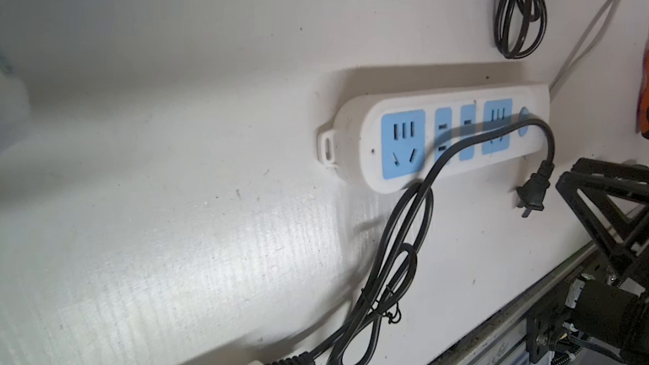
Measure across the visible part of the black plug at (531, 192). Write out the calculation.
True span ≈ 4.5 cm
Edges: (524, 217), (538, 168)
Span in the image = √((538 − 524)² + (217 − 168)²) = 51 px
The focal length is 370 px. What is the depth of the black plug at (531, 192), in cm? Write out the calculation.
Depth = focal length × true span ÷ span in the image = 370 × 4.5 ÷ 51 = 32.6 cm
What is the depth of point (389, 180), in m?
0.21
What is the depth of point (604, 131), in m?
0.43
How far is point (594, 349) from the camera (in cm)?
43.7
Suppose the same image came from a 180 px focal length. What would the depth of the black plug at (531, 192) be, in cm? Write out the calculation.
Depth = focal length × true span ÷ span in the image = 180 × 4.5 ÷ 51 = 15.9 cm
